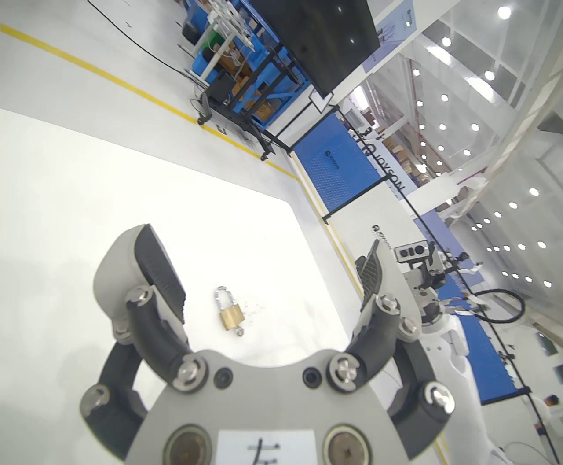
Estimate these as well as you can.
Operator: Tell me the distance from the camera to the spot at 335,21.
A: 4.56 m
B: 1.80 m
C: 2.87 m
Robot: B
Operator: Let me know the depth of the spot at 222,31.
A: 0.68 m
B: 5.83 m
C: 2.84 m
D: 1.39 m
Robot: C
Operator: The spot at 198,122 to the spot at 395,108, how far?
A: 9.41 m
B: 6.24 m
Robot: B
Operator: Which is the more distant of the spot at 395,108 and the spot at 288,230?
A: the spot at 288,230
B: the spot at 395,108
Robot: B
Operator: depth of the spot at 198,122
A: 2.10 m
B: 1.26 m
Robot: A
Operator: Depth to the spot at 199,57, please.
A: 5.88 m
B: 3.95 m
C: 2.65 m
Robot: C
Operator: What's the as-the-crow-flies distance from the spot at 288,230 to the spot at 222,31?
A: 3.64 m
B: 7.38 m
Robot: A
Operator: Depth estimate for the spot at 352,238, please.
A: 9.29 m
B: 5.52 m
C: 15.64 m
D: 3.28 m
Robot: D
